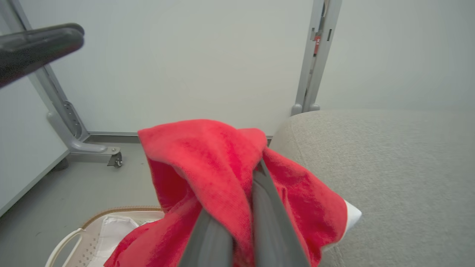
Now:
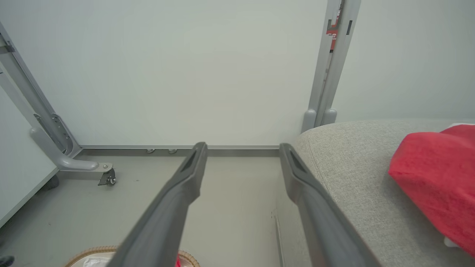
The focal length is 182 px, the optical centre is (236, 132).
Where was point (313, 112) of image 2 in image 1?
[299, 106]
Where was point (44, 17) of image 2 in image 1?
[67, 13]
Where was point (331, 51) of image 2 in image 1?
[314, 55]
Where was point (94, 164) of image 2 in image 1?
[103, 147]
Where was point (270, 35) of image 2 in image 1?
[263, 39]
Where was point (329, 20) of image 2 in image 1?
[313, 28]
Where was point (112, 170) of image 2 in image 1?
[119, 153]
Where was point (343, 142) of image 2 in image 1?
[315, 123]
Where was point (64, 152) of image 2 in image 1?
[74, 136]
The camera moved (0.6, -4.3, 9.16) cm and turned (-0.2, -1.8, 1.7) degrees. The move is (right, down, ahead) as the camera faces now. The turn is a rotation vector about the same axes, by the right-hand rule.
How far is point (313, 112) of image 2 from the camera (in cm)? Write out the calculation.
Same point in image 1: (299, 106)
Lens distortion: small
Without the rotation = (299, 106) rotated by (0.2, 1.8, -1.7) degrees = (305, 103)
Disparity in y = 103 - 112 = -9 px, too small to triangulate
Depth: about 61.4 cm
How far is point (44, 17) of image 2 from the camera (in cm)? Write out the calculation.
Same point in image 1: (67, 13)
Lens distortion: too large to triangulate
Depth: about 48.6 cm
